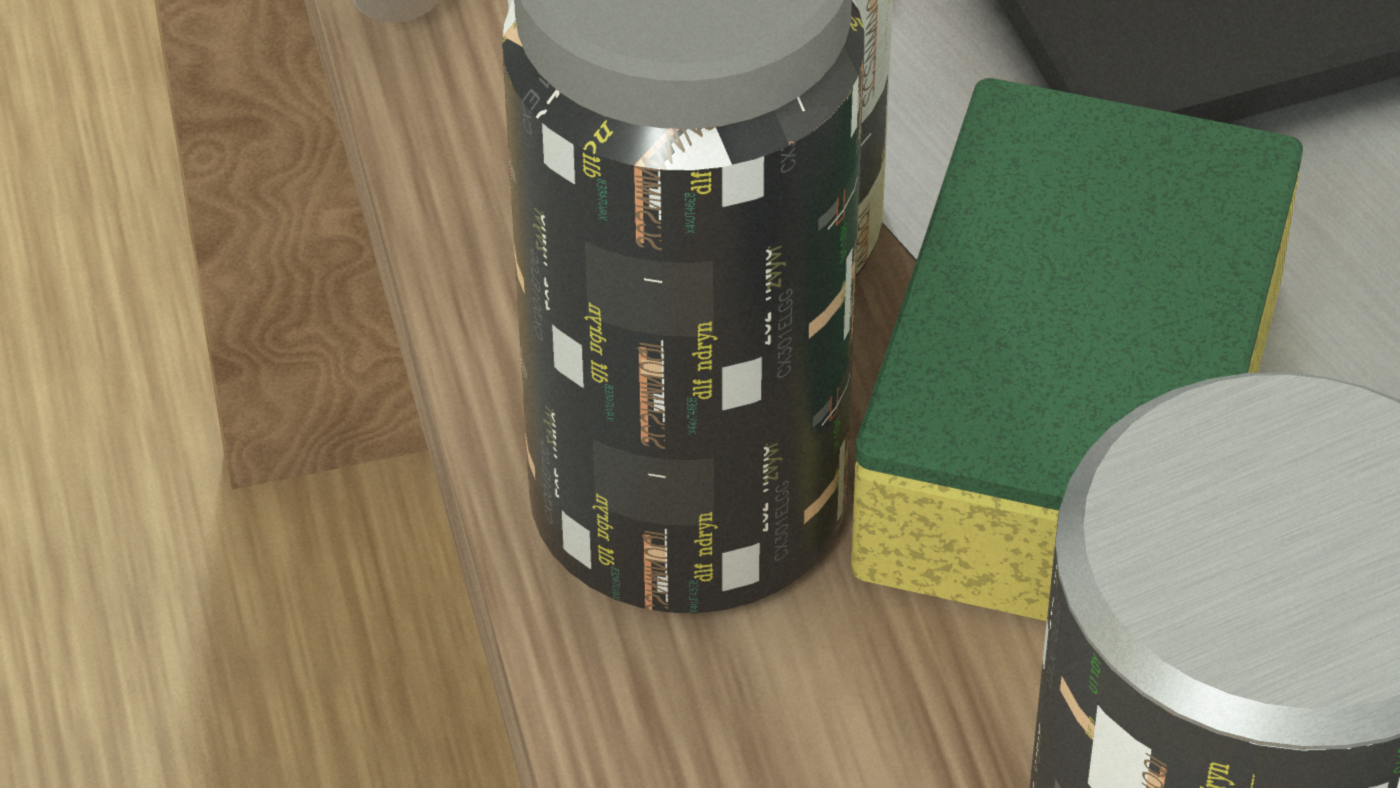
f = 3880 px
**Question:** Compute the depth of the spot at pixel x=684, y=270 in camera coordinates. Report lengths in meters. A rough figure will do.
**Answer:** 0.65 metres

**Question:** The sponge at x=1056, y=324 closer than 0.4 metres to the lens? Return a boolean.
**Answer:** False

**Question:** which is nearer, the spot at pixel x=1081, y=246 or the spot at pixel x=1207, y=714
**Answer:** The spot at pixel x=1207, y=714

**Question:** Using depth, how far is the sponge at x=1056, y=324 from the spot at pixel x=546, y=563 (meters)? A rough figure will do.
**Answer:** 0.11 metres

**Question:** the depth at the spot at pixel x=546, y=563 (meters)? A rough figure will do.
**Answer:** 0.74 metres

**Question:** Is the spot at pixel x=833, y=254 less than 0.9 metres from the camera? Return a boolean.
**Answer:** True

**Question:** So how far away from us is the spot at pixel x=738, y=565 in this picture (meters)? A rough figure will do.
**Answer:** 0.71 metres

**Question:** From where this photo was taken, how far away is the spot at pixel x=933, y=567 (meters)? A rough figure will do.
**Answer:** 0.72 metres

